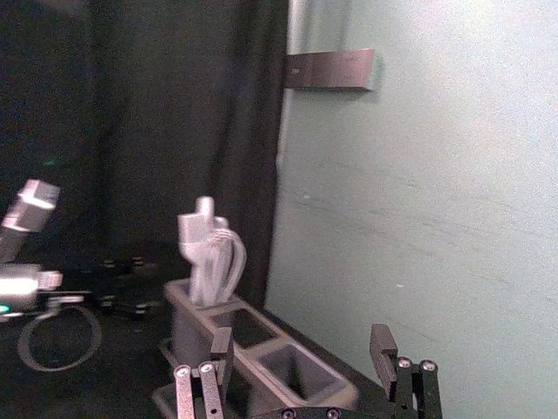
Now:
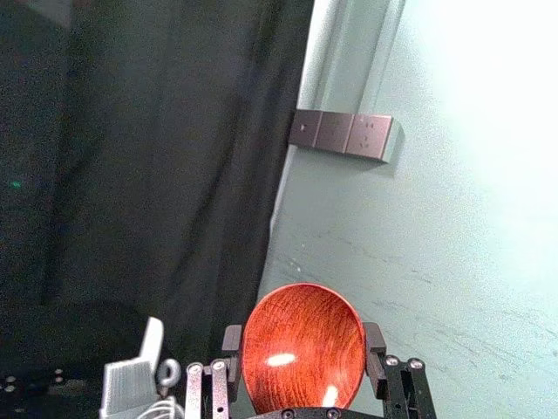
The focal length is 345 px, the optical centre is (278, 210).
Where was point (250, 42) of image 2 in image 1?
out of view
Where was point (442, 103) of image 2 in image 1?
[412, 29]
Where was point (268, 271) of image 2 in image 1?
[281, 203]
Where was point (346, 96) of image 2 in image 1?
[331, 36]
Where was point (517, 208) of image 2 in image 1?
[478, 110]
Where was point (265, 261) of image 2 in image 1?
[277, 195]
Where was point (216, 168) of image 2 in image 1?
[225, 116]
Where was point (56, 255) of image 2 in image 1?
[105, 204]
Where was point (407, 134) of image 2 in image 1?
[386, 61]
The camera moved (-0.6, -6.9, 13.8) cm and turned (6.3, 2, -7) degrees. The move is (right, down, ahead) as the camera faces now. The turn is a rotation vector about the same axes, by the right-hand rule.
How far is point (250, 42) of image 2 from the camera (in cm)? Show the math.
Match in image 1: out of view, so can't triangulate
Depth by eye: about 78.5 cm
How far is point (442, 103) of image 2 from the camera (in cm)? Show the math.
Match in image 1: (412, 29)
Lens distortion: small
Corrected for the turn = (412, 29) rotated by (-6.3, -2, 7) degrees = (410, 92)
Disparity in x = 410 - 442 = -32 px
Pixels from centre = 410 - 278 = 132 px
Depth = (focal length * move right - pixels from centre * move ahead) / disparity = (345 * (-0.6) - 132 * 13.8) / (-32) = (-207 - 1821.6) / (-32) = -2028.6 / (-32) = 63.4 cm
